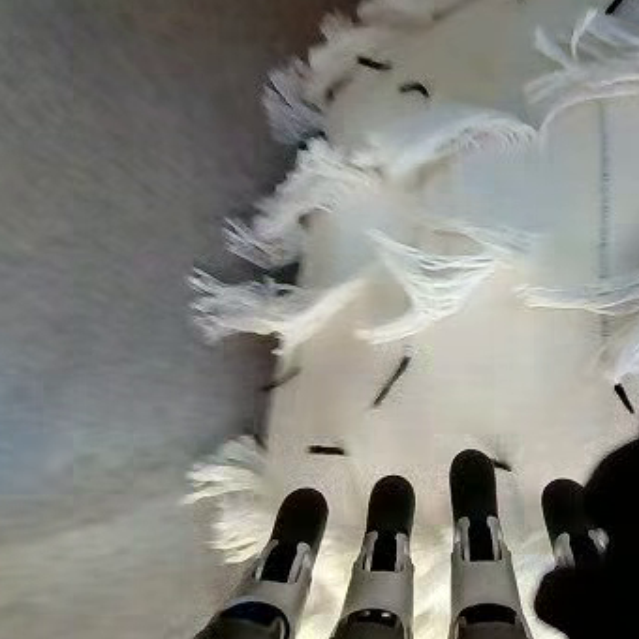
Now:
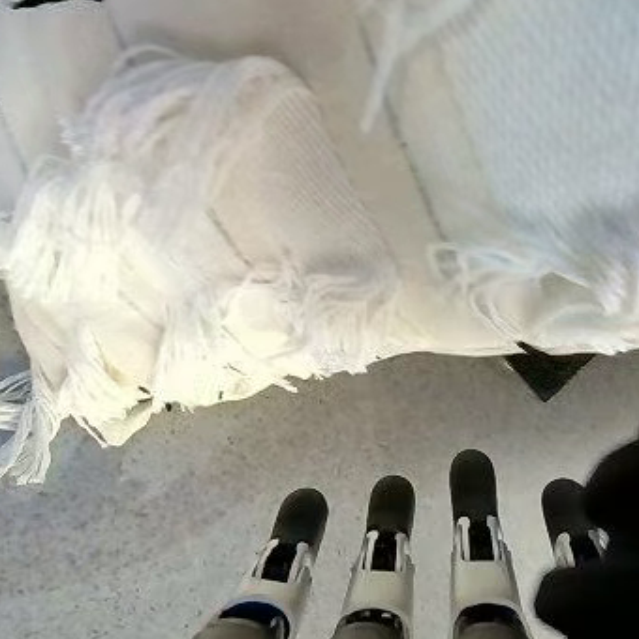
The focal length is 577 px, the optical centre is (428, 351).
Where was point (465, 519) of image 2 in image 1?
on the gripper
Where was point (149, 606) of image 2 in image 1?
out of view
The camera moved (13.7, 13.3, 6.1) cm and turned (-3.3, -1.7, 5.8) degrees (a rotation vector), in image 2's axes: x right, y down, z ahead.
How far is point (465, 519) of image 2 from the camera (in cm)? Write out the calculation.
Same point in image 1: it moves with the camera, so can't triangulate
Estimated depth: about 14.3 cm
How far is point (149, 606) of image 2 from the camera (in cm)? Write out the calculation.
Same point in image 1: out of view, so can't triangulate
Estimated depth: about 30.2 cm
